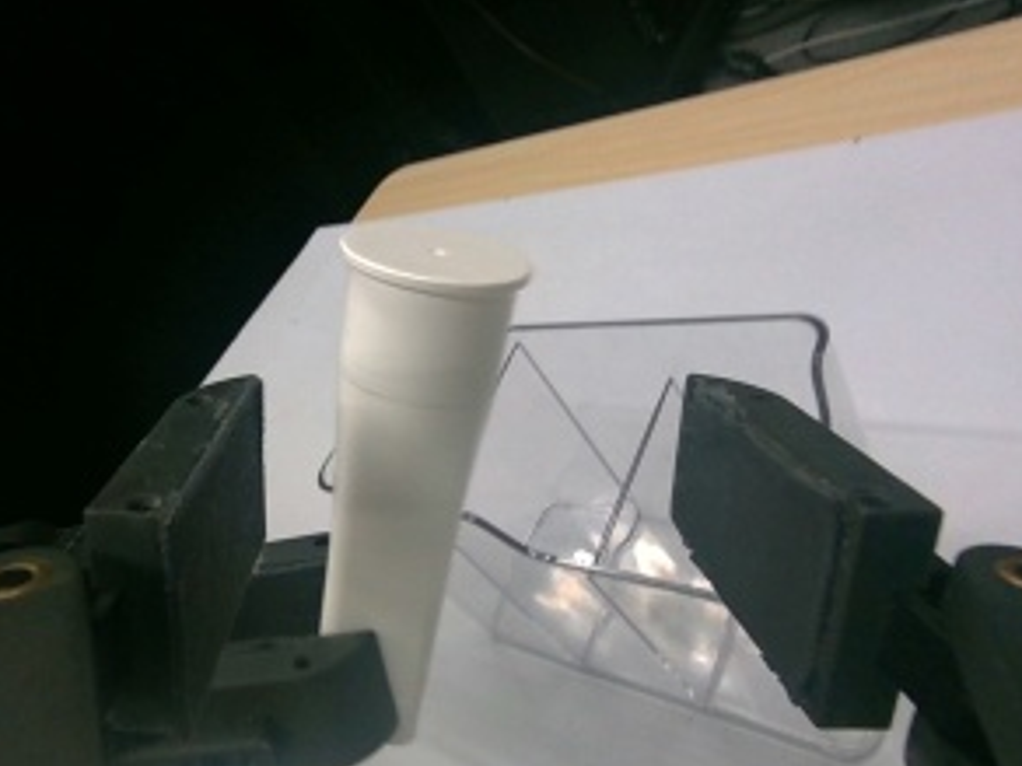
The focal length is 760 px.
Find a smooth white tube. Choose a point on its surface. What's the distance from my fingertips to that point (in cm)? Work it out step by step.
Where the fingertips would meet: at (461, 428), depth ≈ 11.2 cm
Smooth white tube: at (435, 281), depth ≈ 9.8 cm
Ahead = object depth − fingertip depth = 9.8 − 11.2 = -1.4 cm
Right of the fingertips ≈ -0.4 cm
Down from the fingertips ≈ -2.0 cm
Distance = √(ahead² + right² + down²) = √((-1.4)² + (-0.4)² + (-2.0)²) = 2.5 cm
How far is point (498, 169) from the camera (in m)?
0.55
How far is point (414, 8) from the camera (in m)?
1.41
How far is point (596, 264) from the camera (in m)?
0.38
